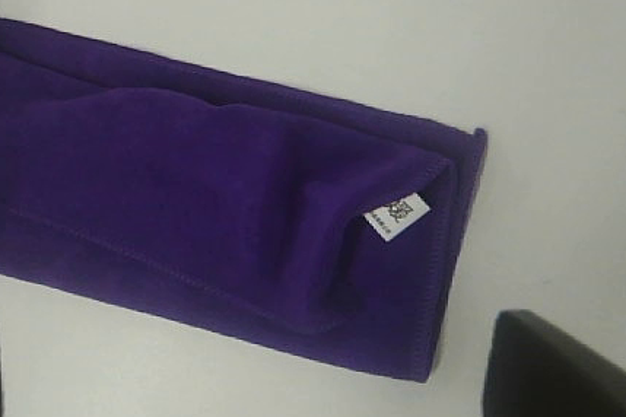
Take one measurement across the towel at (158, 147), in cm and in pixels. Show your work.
Real size ≈ 12.2 cm
Edge pixels: (121, 307), (179, 61)
Size in pixels = √((179 - 121)² + (307 - 61)²) = 253 px
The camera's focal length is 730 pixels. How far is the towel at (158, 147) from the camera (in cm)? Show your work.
Distance = focal length × real size / size in pixels = 730 × 12.2 / 253 = 35.2 cm
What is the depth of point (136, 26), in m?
0.367
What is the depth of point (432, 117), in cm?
33.2
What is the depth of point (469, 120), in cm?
32.9
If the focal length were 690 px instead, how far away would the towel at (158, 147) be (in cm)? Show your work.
Distance = focal length × real size / size in pixels = 690 × 12.2 / 253 = 33.3 cm
